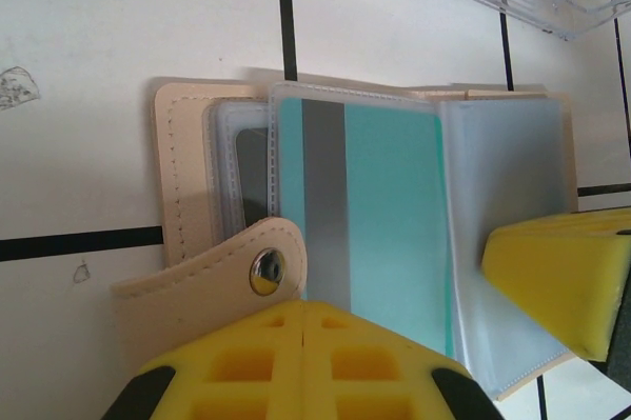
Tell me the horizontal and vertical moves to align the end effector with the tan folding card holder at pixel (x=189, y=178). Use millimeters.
Left by 26 mm and up by 29 mm

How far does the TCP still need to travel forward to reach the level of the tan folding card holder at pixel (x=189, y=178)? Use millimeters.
Approximately 14 mm

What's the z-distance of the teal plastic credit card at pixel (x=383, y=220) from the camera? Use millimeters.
Approximately 113 mm

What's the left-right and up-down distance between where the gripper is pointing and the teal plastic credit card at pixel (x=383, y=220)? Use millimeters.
Right by 22 mm and up by 10 mm

